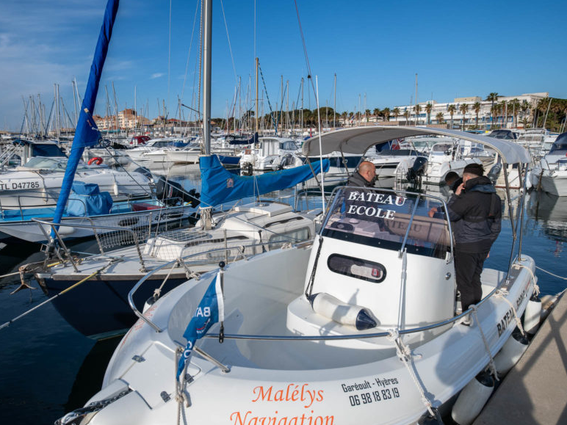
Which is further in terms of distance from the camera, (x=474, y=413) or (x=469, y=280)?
(x=469, y=280)

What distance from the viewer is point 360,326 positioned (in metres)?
3.73

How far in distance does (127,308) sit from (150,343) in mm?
3172

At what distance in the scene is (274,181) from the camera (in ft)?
25.6

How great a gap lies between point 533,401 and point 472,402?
0.50 meters

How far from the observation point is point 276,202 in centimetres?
827

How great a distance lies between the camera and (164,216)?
1133 centimetres

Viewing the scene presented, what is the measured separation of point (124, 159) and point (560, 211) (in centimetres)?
1859

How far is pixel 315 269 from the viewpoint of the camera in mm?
4405

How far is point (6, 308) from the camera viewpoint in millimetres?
7493

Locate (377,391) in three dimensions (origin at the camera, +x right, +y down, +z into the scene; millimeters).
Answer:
(669, 1294, 2909)

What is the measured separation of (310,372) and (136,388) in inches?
49.3

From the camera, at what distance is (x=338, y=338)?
122 inches

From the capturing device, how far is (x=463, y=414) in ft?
12.2

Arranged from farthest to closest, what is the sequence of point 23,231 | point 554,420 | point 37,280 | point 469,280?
point 23,231
point 37,280
point 469,280
point 554,420

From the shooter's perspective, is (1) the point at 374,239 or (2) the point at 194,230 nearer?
(1) the point at 374,239

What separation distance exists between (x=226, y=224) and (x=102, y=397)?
4.59 meters

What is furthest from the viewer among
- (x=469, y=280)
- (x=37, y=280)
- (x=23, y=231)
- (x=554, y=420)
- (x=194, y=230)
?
(x=23, y=231)

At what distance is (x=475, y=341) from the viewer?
372cm

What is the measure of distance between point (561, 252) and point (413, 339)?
10350 mm

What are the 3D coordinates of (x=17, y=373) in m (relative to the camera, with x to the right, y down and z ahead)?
(-3.79, 2.31, 5.36)

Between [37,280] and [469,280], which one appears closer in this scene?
[469,280]

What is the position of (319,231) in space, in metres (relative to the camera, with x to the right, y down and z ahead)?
(0.40, 0.22, 4.57)
